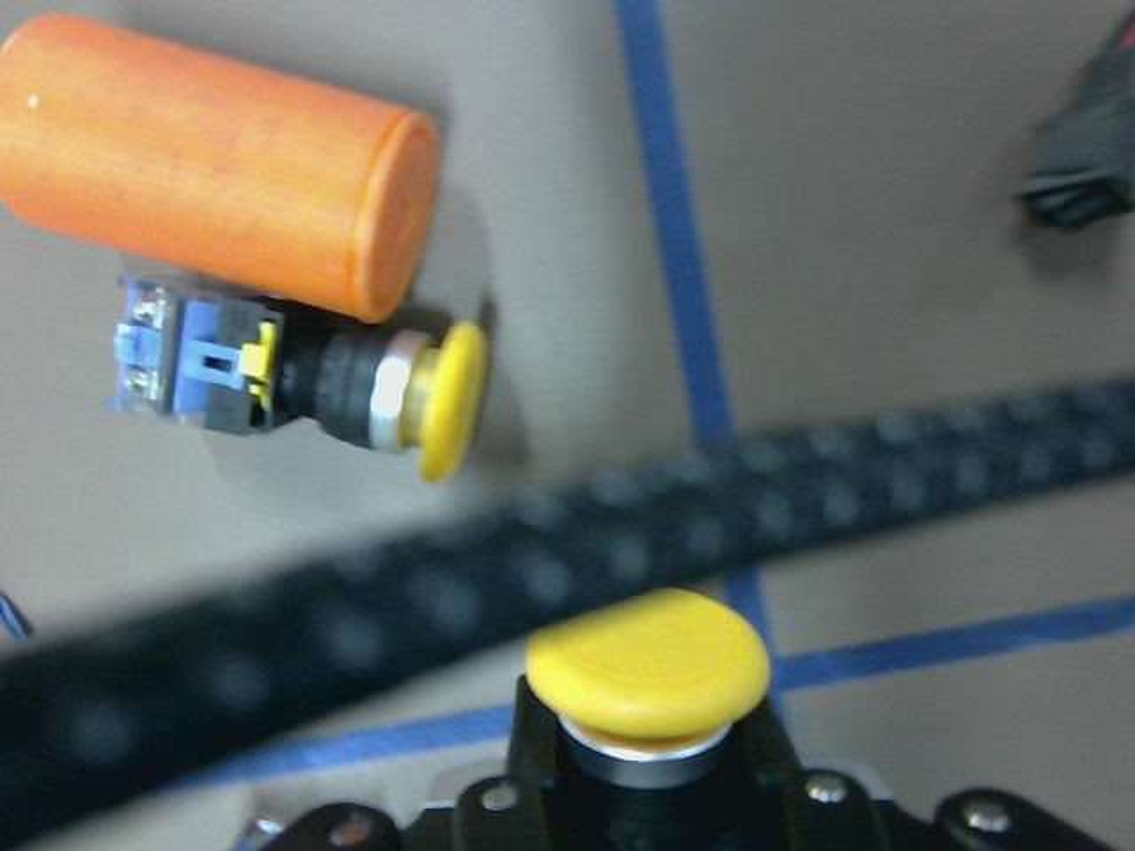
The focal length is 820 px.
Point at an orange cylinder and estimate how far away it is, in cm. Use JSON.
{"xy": [261, 178], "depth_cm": 16.1}
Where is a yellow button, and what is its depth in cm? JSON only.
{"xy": [667, 663], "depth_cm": 13.1}
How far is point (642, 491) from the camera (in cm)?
17.2
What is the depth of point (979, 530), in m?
0.21
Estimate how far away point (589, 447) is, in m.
0.21
